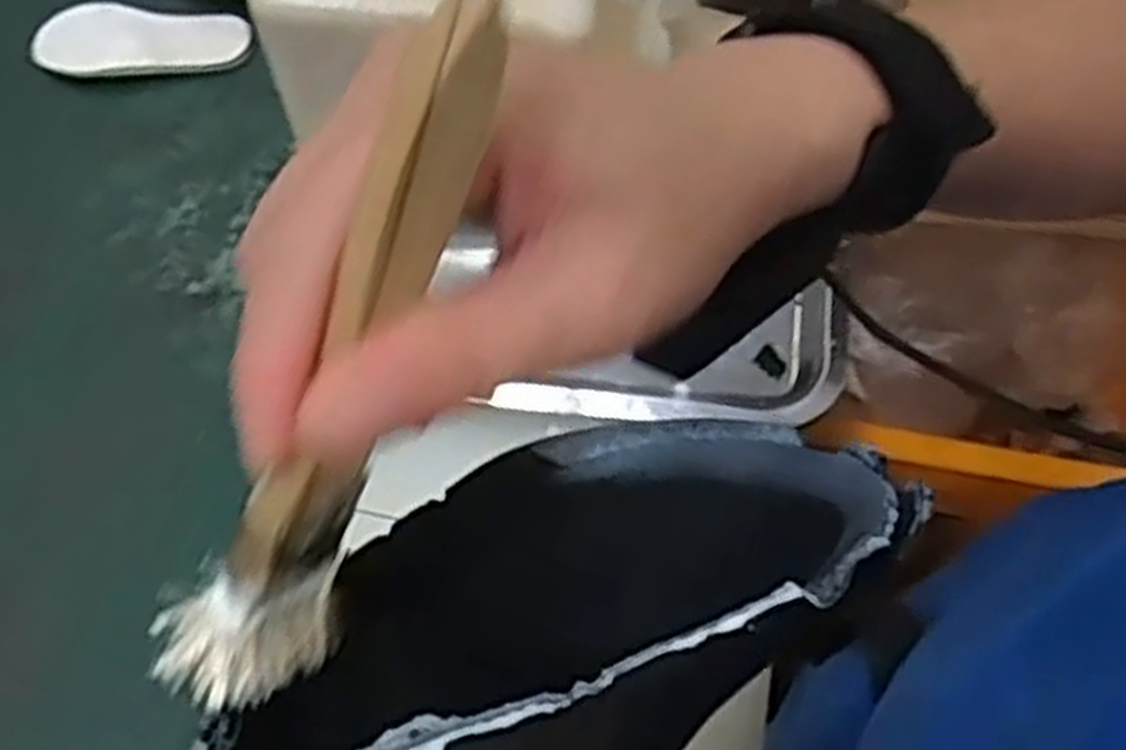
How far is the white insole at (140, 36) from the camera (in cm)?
72.7
